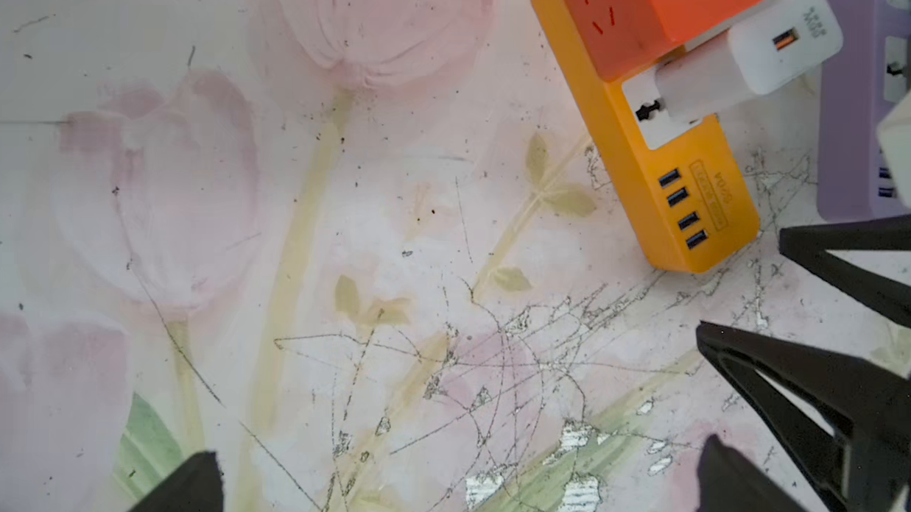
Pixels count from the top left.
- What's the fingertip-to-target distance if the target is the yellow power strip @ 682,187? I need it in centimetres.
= 19.1
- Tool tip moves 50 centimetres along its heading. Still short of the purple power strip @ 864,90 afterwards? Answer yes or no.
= No
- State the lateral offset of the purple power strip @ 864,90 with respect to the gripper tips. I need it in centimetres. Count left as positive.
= -22.1
